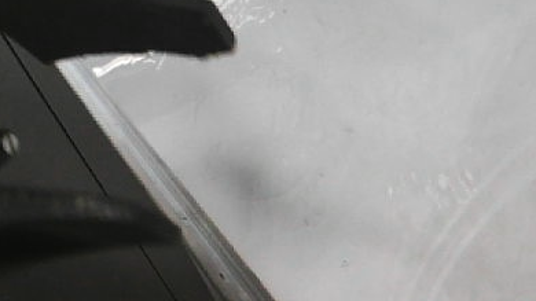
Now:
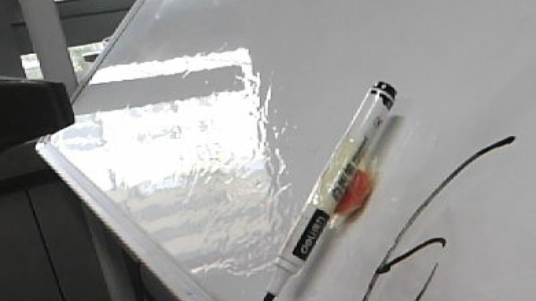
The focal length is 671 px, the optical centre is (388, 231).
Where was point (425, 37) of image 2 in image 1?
out of view
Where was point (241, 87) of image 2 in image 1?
out of view
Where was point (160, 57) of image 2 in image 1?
out of view
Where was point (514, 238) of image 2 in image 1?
out of view
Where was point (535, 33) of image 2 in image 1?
out of view
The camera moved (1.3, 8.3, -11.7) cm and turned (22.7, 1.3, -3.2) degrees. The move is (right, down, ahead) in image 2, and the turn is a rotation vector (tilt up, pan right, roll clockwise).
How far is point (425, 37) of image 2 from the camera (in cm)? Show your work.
In image 1: out of view, so can't triangulate
Depth by eye ≈ 41.2 cm
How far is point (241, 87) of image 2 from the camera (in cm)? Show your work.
In image 1: out of view, so can't triangulate
Depth by eye ≈ 56.2 cm
